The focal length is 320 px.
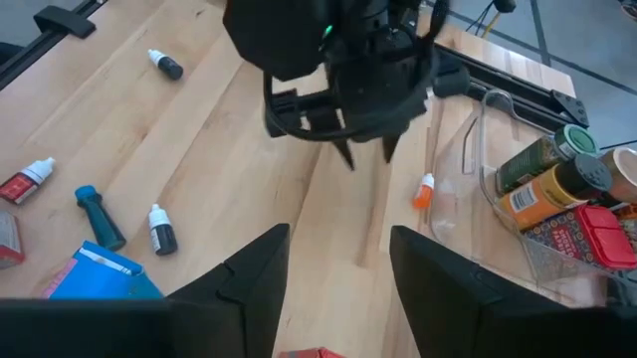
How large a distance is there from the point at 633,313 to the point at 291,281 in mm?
293

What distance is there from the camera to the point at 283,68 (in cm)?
19.2

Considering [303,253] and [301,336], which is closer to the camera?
[301,336]

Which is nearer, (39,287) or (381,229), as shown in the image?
(39,287)

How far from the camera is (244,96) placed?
15.95 inches

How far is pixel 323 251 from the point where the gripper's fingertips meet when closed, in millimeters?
230

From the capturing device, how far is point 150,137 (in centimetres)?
34.6

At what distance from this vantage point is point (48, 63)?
36.0cm

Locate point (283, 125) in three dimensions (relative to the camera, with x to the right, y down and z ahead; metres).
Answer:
(-0.028, -0.047, 0.277)

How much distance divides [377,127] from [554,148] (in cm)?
25.5

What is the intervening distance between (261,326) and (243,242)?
0.828 ft

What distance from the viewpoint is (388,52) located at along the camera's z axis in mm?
231

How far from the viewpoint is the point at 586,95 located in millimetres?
2285

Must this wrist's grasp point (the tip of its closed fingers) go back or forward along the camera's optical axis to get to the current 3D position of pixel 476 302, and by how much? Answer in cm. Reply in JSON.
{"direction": "back", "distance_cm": 5.0}

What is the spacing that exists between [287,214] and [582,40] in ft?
11.514

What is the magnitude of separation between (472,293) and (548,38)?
3351 millimetres

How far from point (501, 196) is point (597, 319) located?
1.455ft

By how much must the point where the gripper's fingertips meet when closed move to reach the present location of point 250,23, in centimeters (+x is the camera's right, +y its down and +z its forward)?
(-4.7, -10.7, 7.1)

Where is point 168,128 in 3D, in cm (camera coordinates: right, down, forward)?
(-16.3, -5.8, 35.7)

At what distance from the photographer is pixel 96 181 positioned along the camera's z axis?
0.310 m

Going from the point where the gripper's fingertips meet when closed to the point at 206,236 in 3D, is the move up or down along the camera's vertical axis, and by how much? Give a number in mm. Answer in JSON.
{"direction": "down", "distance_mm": 35}

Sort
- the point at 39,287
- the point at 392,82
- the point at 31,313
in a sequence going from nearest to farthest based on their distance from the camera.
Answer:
the point at 31,313 → the point at 392,82 → the point at 39,287

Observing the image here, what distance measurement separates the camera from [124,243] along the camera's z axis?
28.3 cm

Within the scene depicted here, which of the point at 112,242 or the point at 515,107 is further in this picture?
the point at 515,107

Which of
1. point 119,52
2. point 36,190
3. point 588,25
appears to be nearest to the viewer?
point 36,190

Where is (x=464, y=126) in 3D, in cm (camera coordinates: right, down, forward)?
(17.9, -6.5, 38.8)

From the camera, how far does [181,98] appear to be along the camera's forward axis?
38.1 cm
